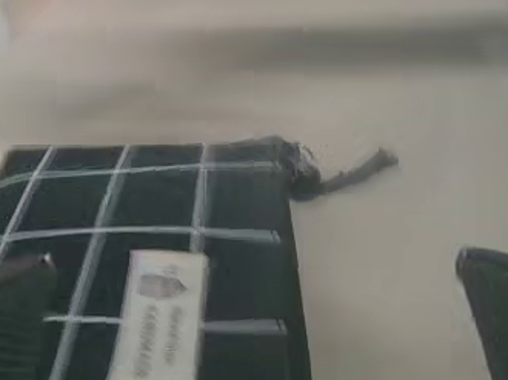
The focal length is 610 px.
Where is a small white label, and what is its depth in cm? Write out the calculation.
Location: (156, 320)
Edge pixels: (120, 318), (201, 327)
Size in the image = √((201 − 120)² + (327 − 318)²) = 81 px
Actual size ≈ 2.4 cm
Depth = focal length × actual size ÷ size in the image = 610 × 2.4 ÷ 81 = 18.1 cm
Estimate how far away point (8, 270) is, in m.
0.09
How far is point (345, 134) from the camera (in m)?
0.27
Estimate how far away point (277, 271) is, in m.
0.18
